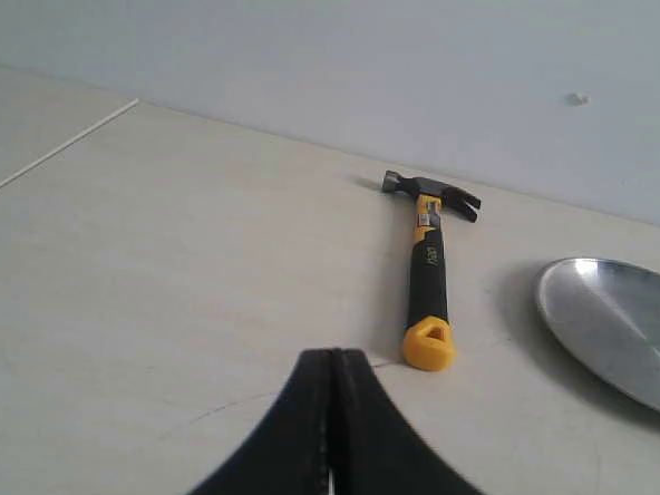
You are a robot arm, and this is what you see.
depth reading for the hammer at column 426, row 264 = 18 in
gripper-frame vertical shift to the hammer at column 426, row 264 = 4 in down
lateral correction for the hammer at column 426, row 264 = 3 in right
